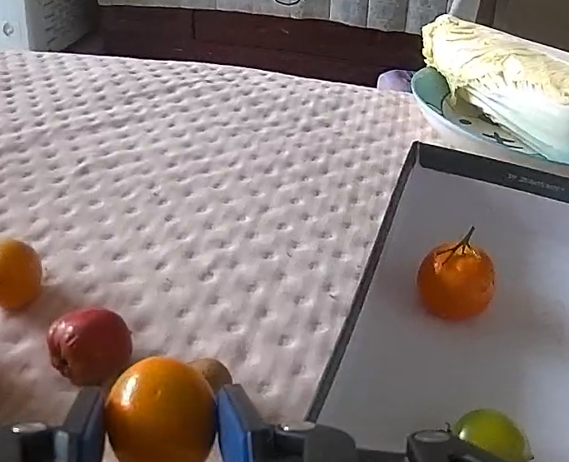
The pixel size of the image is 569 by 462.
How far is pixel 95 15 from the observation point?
209.9cm

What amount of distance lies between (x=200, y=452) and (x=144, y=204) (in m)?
0.261

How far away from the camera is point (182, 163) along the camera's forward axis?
0.422m

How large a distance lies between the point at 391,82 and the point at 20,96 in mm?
1353

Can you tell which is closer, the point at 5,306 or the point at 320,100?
the point at 5,306

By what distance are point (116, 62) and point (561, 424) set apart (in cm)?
51.5

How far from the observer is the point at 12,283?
0.898 feet

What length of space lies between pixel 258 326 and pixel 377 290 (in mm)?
66

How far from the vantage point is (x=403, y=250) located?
342 mm

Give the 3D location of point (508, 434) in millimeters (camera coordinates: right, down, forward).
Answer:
(86, 73, 212)

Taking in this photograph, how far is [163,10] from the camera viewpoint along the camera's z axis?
185.9cm

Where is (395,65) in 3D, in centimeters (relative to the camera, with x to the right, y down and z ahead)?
(34.2, -48.9, 178.9)

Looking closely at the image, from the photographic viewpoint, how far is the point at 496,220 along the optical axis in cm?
37.2

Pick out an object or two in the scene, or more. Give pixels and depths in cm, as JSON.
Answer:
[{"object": "white-lined box", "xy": [565, 338], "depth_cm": 29.8}, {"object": "pink bedspread", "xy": [190, 171], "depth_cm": 41.3}]

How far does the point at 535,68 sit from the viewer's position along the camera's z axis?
1.460 ft

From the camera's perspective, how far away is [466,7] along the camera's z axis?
1631 mm

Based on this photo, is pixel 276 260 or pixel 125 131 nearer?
pixel 276 260

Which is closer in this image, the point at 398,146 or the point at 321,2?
the point at 398,146
